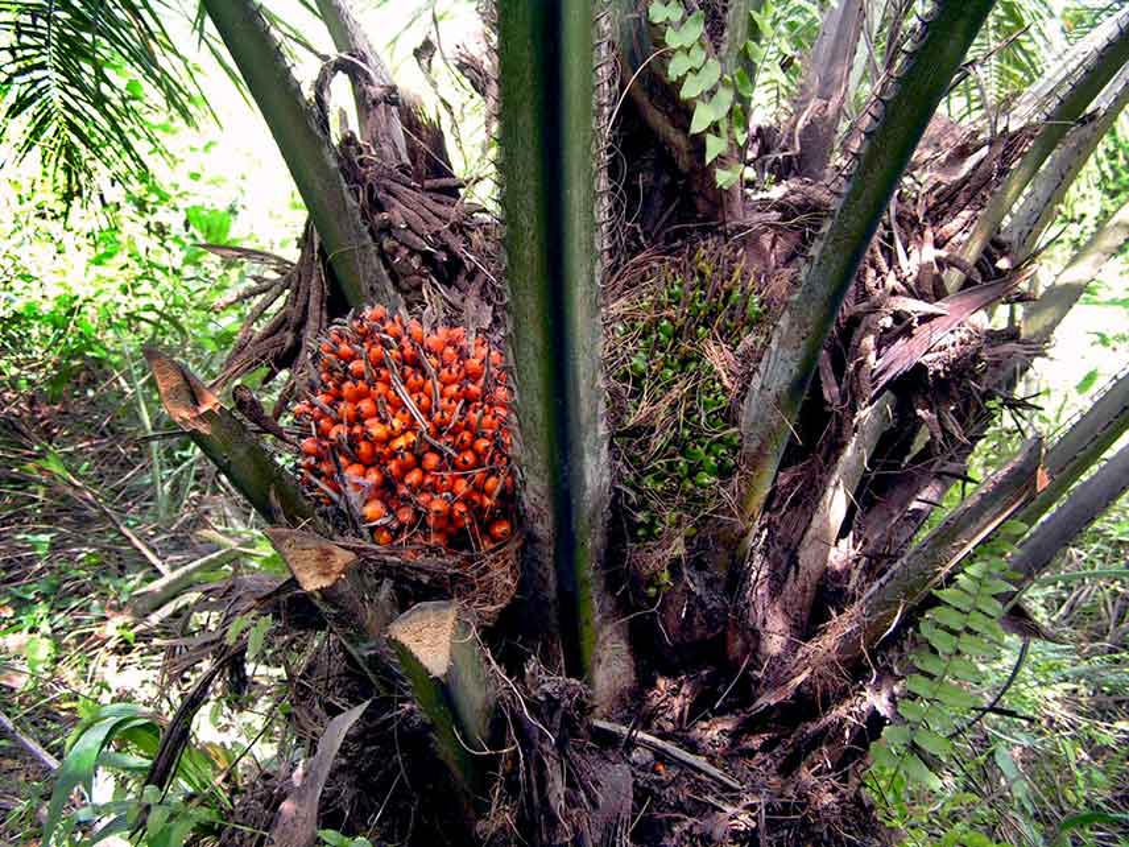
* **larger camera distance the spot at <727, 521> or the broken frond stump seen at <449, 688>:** spot at <727, 521>
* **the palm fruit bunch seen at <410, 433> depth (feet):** 5.2
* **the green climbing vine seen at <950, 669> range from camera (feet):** 5.7
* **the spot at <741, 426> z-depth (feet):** 5.8
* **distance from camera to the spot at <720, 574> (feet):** 6.0
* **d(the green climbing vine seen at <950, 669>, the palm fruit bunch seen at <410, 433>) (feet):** 3.0
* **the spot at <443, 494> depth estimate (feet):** 5.2
